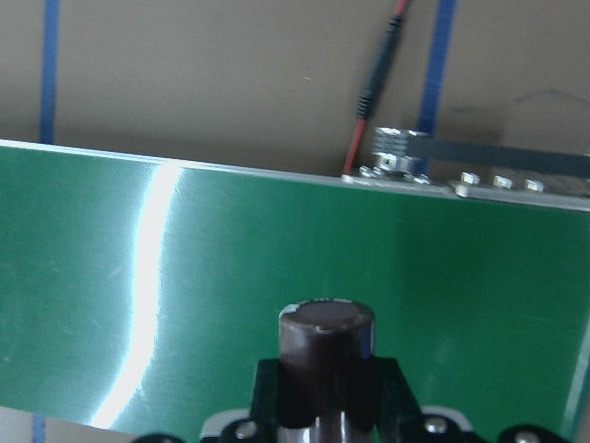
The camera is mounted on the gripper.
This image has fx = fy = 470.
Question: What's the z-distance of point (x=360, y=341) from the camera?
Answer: 143 millimeters.

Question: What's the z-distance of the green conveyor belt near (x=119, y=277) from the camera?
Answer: 248 millimeters.

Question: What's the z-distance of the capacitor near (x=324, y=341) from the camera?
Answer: 140 millimeters.

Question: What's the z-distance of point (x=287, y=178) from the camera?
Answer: 225 millimeters.

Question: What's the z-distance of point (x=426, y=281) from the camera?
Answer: 223 millimeters.

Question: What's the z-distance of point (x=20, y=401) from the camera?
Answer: 265 millimeters.

